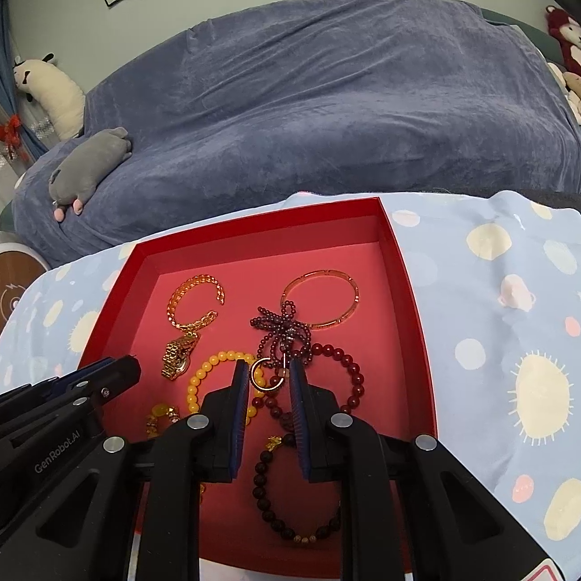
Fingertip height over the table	53 mm
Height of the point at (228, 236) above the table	34 mm
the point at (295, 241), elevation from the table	16 mm
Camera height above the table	171 mm
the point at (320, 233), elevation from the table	21 mm
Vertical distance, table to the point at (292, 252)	0 mm
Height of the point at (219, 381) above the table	0 mm
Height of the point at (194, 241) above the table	36 mm
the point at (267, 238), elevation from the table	23 mm
